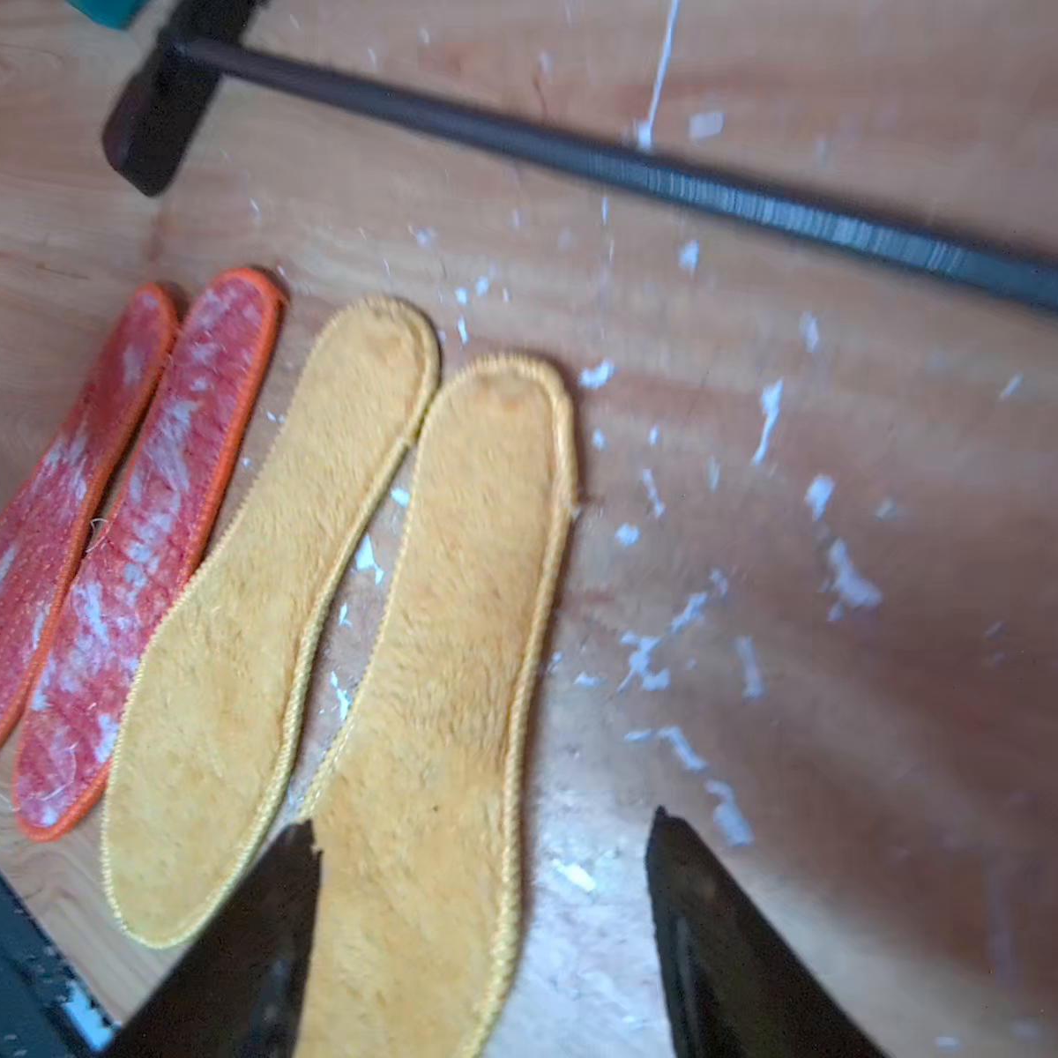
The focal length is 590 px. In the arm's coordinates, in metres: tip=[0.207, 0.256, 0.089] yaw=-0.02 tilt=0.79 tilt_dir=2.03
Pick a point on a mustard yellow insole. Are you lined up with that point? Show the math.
Mustard yellow insole: pixel (211, 729)
Spot straight below the gripper: (609, 770)
Offset right in the picture ~ -0.148 m
Offset up in the picture ~ 0.003 m
Picture right, in the arm's axes = (cos(yaw), sin(yaw)) = (cos(-0.02), sin(-0.02)) = (1.000, -0.020)
Picture up, in the arm's axes = (-sin(yaw), cos(yaw)) = (0.020, 1.000)
Move = offset right * picture right + offset up * picture up = -0.148 * (1.000, -0.020) + 0.003 * (0.020, 1.000) = (-0.148, 0.006) m
Target = tip + move = (0.207, 0.256) + (-0.148, 0.006) = (0.059, 0.262) m
Distance to move = sqrt((-0.148)**2 + 0.006**2) = 0.148 m
Lined up (within 0.02 m)? 0.148 >= 0.02, so no
